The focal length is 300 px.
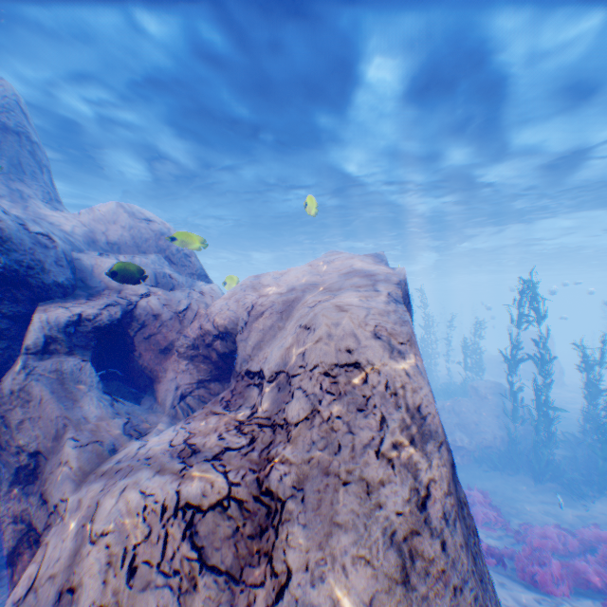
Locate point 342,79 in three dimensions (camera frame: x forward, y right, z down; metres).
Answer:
(9.09, 1.18, -6.72)

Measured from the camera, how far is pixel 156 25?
746 cm

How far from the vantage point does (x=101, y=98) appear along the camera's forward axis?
10.0 m

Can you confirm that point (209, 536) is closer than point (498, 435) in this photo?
Yes

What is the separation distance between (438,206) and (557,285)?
2611 inches

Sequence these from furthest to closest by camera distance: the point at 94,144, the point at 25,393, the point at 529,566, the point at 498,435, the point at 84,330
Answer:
the point at 498,435
the point at 94,144
the point at 529,566
the point at 84,330
the point at 25,393

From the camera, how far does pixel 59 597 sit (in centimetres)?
245

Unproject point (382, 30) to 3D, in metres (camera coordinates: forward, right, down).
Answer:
(7.53, 1.97, -6.77)

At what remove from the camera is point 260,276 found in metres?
5.70

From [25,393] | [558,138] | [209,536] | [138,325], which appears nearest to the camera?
[209,536]

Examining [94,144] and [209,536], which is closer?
[209,536]

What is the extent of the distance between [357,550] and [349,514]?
217 mm

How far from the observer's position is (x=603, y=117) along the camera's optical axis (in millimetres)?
10633

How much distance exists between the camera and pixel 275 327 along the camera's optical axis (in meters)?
4.37

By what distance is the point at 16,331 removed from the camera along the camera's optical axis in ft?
14.6

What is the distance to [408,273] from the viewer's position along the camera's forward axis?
50469mm

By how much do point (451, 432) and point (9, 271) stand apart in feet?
58.1

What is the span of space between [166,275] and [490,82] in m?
10.8

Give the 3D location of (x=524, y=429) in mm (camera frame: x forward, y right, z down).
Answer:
(15586, 11324, 6454)

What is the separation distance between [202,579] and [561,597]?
335 inches

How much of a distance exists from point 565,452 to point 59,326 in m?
19.7

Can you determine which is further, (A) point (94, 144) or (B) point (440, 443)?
(A) point (94, 144)

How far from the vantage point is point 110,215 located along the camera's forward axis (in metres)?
7.60
